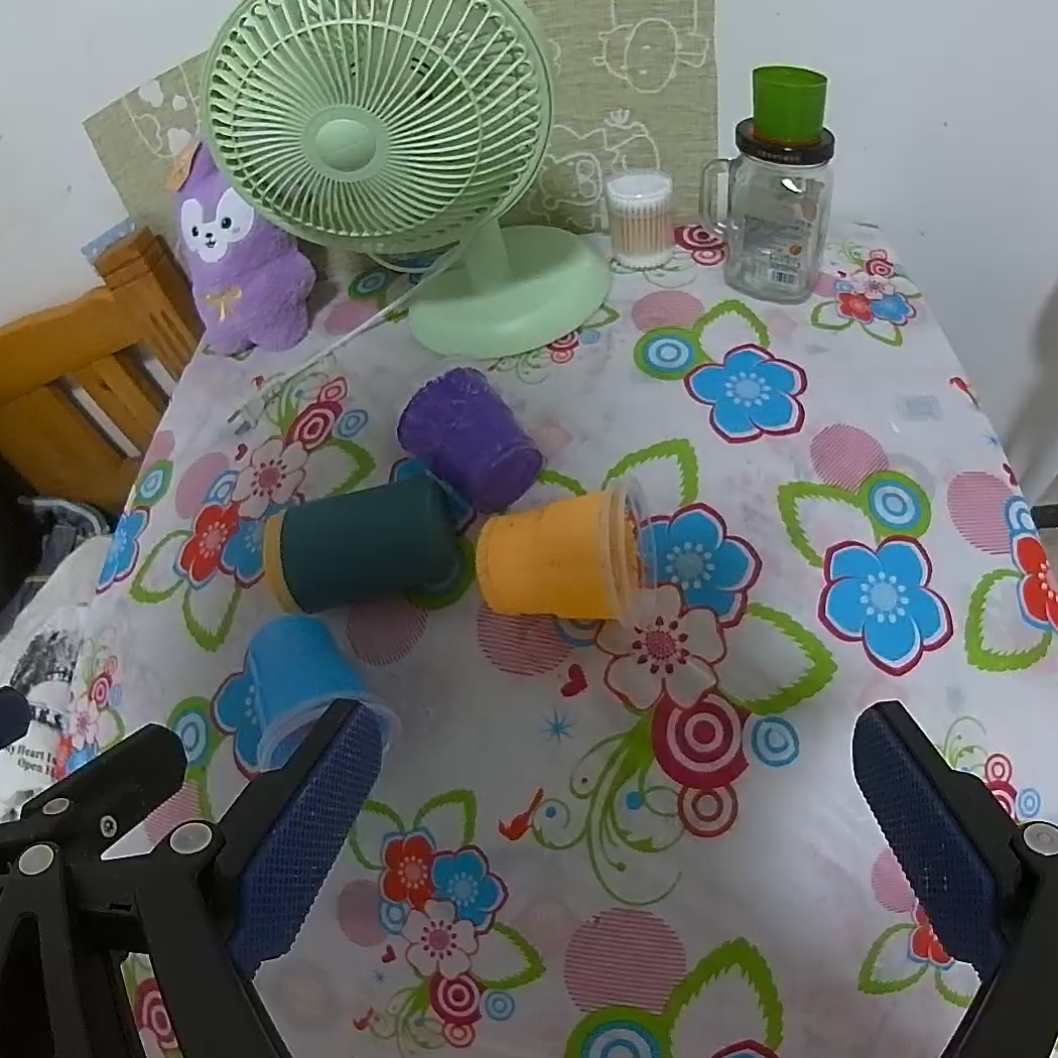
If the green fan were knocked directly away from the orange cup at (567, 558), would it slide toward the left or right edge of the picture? left
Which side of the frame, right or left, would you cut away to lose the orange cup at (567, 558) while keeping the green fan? right
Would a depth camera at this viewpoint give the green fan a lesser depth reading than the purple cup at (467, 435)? yes
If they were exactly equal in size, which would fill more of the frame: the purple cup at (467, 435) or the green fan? the green fan
